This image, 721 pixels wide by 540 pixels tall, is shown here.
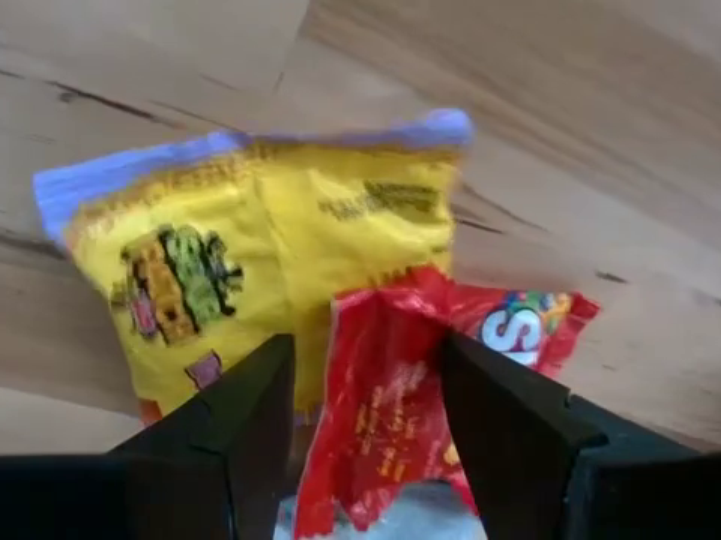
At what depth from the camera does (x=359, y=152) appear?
9.7 centimetres

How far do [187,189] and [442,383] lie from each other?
0.215 ft

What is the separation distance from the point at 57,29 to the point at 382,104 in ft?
0.198

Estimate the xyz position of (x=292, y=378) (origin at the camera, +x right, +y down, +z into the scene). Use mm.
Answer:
(-13, 21, 94)

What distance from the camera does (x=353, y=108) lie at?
0.097m

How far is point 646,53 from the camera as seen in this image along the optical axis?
0.103 metres

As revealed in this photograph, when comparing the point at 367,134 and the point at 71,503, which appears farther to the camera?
the point at 367,134

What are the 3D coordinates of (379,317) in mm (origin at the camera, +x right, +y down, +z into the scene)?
(4, 10, 104)

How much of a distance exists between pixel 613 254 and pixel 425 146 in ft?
0.200

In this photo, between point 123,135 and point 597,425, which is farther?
point 123,135

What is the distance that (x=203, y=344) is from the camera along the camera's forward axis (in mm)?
98

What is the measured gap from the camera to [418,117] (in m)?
0.101

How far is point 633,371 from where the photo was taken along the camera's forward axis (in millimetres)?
149

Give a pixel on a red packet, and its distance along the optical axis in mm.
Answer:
(386, 405), 110 mm

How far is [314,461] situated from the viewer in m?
0.110

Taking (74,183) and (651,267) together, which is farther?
(651,267)

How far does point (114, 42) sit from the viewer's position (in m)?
0.084
